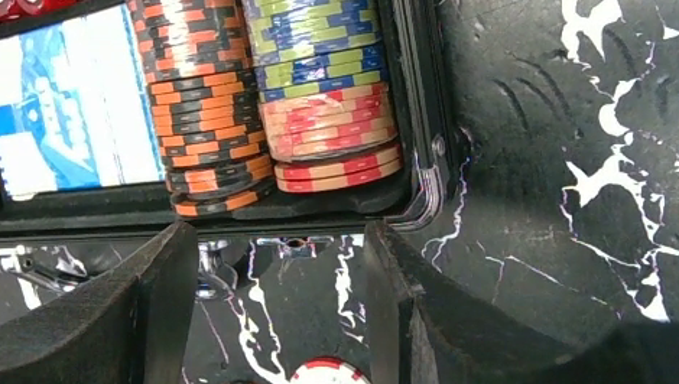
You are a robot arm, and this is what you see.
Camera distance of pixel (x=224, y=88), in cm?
Roughly 19.3 cm
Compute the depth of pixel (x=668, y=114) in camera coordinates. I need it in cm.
Roughly 18.2 cm
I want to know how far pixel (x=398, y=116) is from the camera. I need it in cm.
Roughly 18.5 cm
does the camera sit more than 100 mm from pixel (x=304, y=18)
Yep
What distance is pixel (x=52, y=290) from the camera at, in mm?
Roughly 312 mm
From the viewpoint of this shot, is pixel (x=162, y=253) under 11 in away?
Yep
